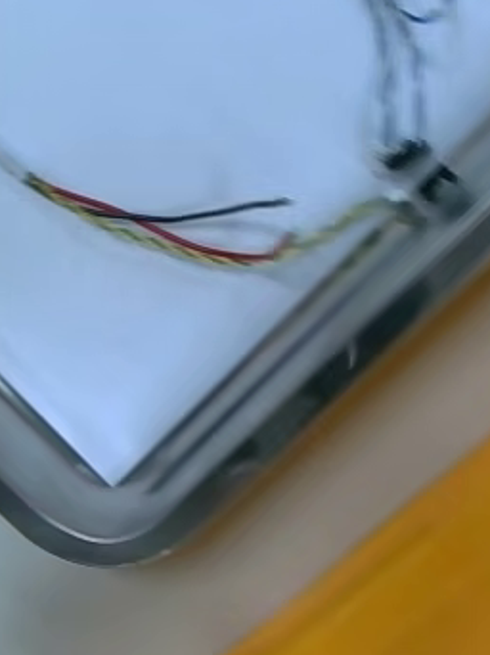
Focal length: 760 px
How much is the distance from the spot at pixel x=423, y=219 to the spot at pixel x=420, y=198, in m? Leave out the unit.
0.007

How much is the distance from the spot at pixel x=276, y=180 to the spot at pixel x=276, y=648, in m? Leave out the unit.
0.131

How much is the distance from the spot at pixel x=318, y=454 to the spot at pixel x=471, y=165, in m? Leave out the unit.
0.099

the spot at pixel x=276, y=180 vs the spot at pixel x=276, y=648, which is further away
spot at pixel x=276, y=180

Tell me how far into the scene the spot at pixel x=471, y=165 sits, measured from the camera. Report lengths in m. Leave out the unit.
0.217

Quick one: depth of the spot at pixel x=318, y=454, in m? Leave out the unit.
0.248

